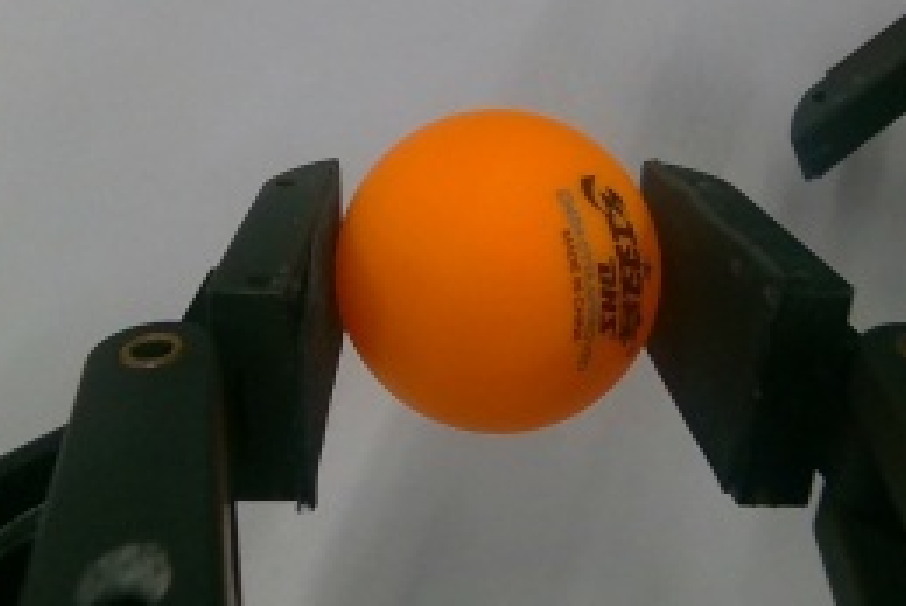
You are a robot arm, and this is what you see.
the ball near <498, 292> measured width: 3.7 cm
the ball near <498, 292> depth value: 7.8 cm
